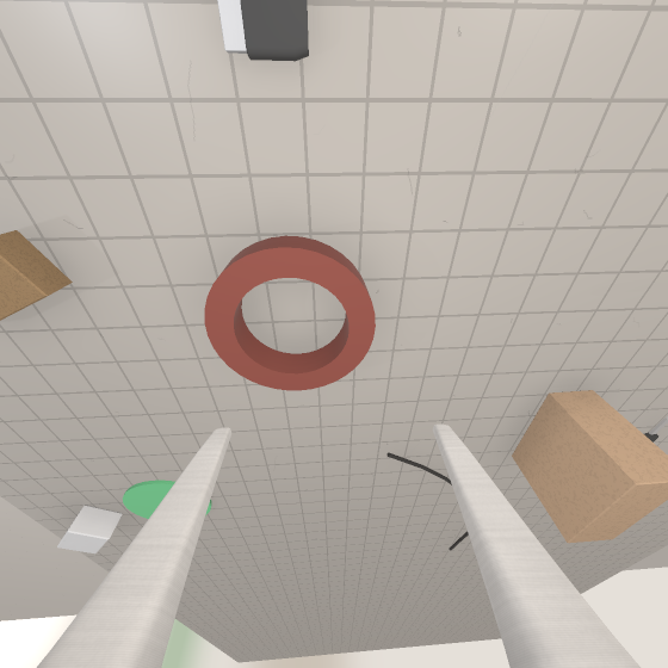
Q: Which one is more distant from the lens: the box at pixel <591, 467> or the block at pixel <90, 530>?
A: The block is further away.
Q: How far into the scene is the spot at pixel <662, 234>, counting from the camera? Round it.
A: Maybe 7 in.
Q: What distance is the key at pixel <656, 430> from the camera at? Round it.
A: Around 12 in.
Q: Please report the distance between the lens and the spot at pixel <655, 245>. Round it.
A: Around 7 in.
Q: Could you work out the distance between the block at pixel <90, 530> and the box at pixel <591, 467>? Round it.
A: approx 21 in
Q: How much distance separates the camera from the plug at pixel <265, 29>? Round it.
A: Somewhere near 5 in.
